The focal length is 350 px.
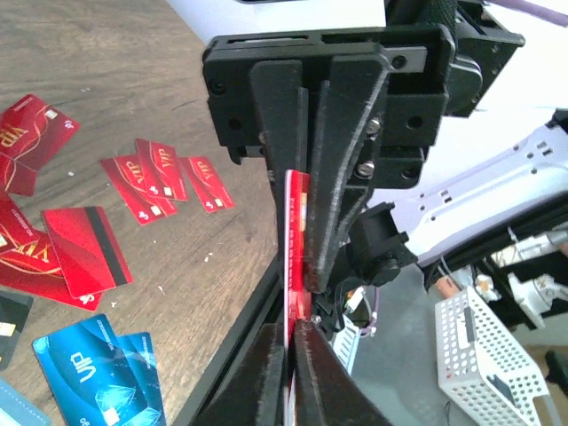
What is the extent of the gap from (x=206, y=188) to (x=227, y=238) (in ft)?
0.247

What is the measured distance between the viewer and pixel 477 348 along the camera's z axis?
0.578 m

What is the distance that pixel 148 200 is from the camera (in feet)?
1.271

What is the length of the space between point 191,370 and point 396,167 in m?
0.268

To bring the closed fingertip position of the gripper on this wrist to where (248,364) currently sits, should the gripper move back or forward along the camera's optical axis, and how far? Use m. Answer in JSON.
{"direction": "back", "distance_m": 0.025}

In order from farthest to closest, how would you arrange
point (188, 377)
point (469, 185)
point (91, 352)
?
point (469, 185) > point (188, 377) > point (91, 352)

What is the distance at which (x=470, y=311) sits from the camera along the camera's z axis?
63.7 centimetres

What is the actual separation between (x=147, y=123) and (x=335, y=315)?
0.352 metres

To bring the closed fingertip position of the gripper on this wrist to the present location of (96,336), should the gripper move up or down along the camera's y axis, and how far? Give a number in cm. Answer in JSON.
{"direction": "down", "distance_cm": 6.3}

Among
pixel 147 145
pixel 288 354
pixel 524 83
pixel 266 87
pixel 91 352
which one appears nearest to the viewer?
pixel 288 354

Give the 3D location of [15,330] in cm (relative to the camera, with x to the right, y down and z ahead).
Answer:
(-19.4, 8.2, 24.5)

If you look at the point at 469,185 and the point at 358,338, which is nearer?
the point at 469,185

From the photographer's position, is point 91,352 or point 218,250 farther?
point 218,250

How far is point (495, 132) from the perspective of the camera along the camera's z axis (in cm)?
65.1

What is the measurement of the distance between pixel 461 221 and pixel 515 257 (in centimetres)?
99.3

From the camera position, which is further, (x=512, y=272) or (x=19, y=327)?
(x=512, y=272)

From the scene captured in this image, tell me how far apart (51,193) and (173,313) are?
157 millimetres

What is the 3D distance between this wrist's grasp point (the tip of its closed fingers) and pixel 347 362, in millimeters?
411

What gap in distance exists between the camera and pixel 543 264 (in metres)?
1.172

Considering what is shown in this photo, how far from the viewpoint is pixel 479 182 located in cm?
38.1

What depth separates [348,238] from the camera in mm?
501

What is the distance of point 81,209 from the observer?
1.073 ft

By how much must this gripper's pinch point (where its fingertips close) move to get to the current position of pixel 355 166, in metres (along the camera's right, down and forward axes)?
(0.027, -0.055, 0.045)

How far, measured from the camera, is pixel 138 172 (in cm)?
39.9

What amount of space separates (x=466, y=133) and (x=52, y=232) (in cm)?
68.3

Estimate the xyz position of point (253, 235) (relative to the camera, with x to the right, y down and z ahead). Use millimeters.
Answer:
(-47, 27, 479)

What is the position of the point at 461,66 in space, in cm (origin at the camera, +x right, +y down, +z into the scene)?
(10.1, -8.7, 19.9)
